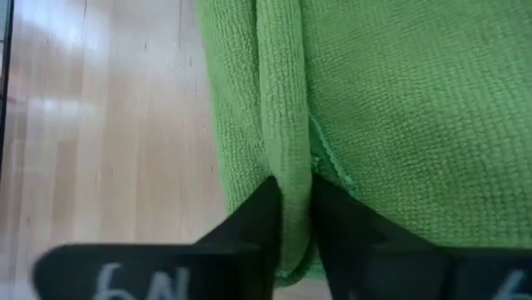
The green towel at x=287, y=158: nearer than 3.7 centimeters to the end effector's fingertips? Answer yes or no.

Yes.

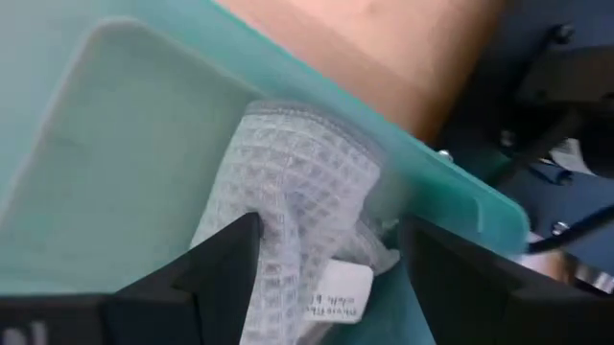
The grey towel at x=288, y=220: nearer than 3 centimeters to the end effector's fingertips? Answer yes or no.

Yes.

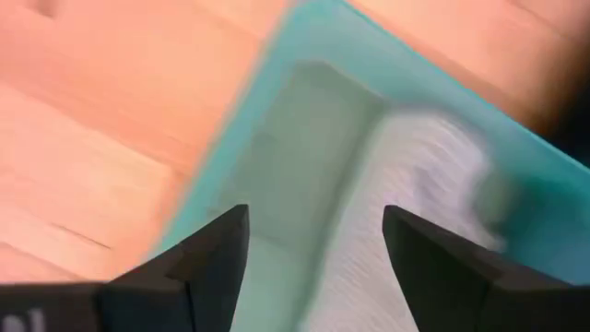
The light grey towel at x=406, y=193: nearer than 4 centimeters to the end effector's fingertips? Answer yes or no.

No.

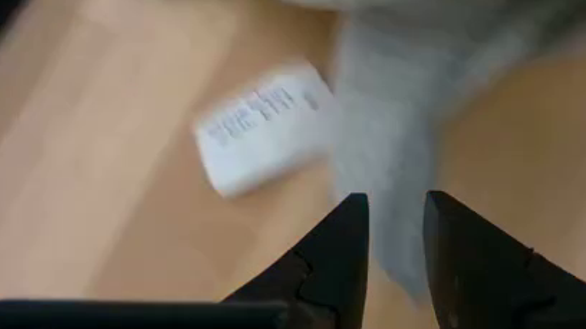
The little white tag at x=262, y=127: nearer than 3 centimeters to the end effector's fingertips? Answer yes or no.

No.

